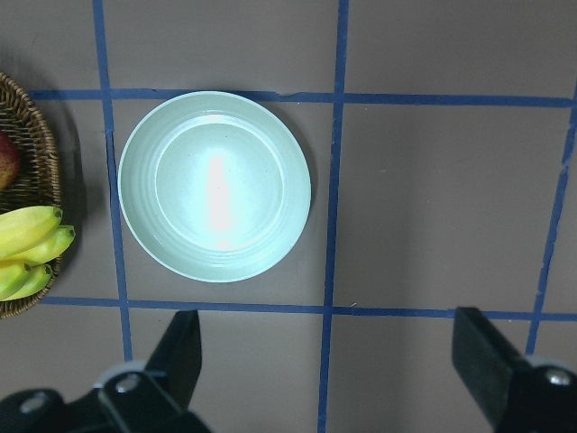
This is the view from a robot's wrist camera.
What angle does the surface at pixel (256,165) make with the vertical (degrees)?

Roughly 88 degrees.

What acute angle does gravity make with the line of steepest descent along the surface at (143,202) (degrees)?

Roughly 61 degrees.

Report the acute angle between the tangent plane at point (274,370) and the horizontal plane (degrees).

Roughly 0 degrees.

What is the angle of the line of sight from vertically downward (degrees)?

Roughly 16 degrees.

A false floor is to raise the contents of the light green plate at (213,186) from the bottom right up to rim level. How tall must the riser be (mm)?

Roughly 18 mm.

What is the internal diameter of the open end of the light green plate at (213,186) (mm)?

Roughly 183 mm.

